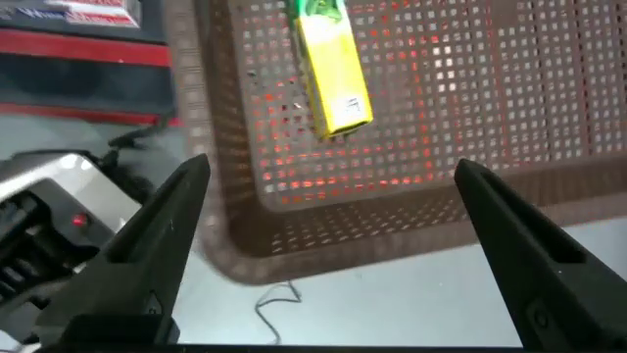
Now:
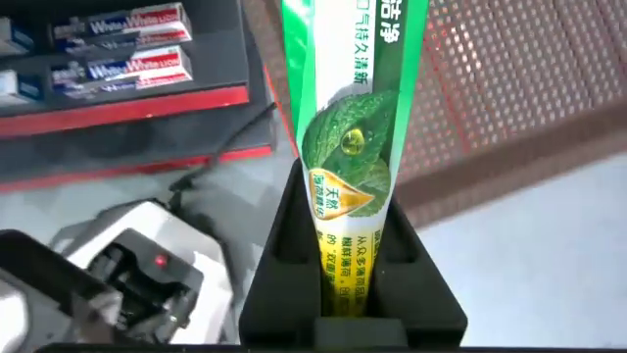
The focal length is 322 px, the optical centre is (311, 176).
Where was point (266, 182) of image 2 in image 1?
hidden
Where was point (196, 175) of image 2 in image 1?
[141, 134]
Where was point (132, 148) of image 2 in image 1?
[72, 90]
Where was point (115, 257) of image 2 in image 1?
[26, 207]
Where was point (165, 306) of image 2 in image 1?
[75, 270]
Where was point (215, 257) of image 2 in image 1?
hidden
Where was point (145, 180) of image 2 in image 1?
[85, 129]
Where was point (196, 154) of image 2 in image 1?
[145, 112]
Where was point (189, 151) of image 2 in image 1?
[138, 107]
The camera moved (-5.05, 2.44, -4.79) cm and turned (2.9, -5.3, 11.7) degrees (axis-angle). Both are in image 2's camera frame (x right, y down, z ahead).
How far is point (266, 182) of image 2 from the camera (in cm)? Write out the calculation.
In image 1: hidden, so can't triangulate
Estimated depth ≈ 111.1 cm
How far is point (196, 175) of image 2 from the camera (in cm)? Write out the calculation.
In image 1: (141, 134)
Lens distortion: small
With the camera's turn undone = (141, 134) rotated by (-2.9, 5.3, -11.7) degrees = (175, 183)
Parallax in x = 175 - 196 = -21 px
Pixels from centre = 175 - 311 = -136 px
Depth = (focal length · move right - pixels from centre · move ahead) / parallax = (322 · (-5.05) - (-136) · (-4.79)) / (-21) = (-1626.1 - 651.44) / (-21) = -2277.54 / (-21) = 108.5 cm
